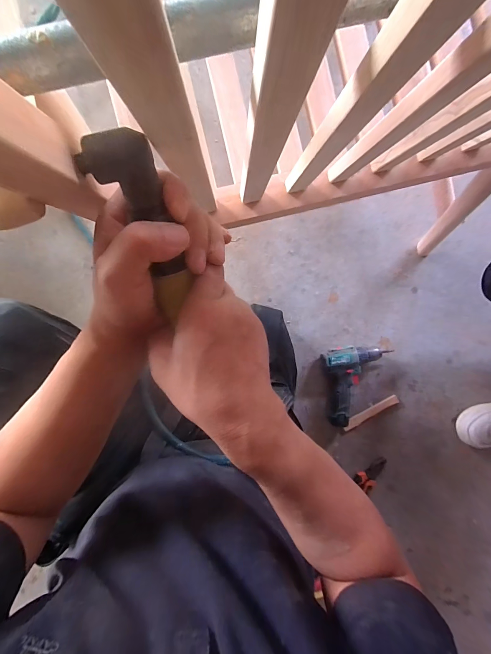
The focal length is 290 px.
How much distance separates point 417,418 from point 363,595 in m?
0.708

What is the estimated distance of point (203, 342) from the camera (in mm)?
209

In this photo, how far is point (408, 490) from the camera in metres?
0.810

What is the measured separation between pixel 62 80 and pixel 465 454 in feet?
3.685

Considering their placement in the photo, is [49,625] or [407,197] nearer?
[49,625]

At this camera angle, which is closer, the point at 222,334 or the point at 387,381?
the point at 222,334

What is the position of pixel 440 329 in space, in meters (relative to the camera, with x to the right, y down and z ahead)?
(0.570, 0.007, 0.853)

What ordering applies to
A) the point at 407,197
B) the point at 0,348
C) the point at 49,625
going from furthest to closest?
the point at 407,197
the point at 0,348
the point at 49,625

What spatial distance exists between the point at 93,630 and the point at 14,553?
0.355 ft

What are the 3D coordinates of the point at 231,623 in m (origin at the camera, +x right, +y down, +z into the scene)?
(-0.010, 0.205, 0.201)

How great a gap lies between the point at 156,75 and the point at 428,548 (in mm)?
1082

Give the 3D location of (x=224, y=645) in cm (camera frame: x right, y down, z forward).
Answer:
(-1.4, 20.9, 19.1)

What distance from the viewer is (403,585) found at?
244mm

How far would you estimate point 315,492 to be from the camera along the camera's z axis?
247 mm

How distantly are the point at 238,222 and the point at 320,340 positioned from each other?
466 mm

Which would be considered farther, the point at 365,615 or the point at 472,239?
the point at 472,239

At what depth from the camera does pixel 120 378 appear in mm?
267

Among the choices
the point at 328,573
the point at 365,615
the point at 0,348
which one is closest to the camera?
the point at 365,615

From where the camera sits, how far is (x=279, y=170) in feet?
1.455

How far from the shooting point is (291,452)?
23.9 cm

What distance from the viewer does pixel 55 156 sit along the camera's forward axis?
0.523ft

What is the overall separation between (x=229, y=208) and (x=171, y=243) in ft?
0.913

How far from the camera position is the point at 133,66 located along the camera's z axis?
111 mm
